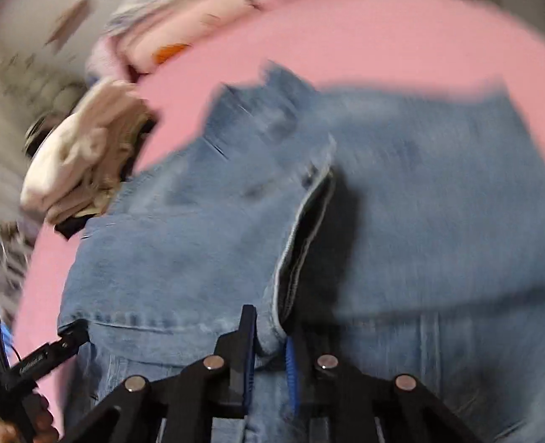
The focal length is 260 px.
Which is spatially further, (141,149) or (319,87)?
(141,149)

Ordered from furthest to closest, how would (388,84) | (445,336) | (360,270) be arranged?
(388,84) > (360,270) > (445,336)

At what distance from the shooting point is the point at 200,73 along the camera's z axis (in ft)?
2.023

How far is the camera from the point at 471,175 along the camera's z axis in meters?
0.151

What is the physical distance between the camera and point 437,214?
6.02 inches

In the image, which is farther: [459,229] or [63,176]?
[63,176]

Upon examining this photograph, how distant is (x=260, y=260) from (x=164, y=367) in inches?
4.90

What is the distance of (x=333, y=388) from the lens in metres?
0.064

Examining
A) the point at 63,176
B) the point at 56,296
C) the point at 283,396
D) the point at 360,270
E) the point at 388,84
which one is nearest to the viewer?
the point at 283,396

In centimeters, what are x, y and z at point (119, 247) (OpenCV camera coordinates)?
(-17.6, 2.7, 25.7)

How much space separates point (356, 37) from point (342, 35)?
0.042 metres

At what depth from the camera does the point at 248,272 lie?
0.594ft

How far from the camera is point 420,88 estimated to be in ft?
0.780

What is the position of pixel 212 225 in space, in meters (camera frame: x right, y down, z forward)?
(-0.053, 0.003, 0.222)

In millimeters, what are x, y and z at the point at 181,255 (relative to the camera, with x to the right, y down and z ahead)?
(-80, 29, 216)

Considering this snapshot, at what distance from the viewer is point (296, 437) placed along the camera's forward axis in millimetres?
114

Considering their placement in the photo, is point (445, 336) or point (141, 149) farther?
point (141, 149)

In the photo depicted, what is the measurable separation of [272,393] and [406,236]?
0.446 ft

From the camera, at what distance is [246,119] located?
32.9cm

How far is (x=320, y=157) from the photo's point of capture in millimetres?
228

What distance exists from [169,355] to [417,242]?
20.4 centimetres

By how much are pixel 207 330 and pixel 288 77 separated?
1.010 ft

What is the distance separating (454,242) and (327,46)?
0.426 meters
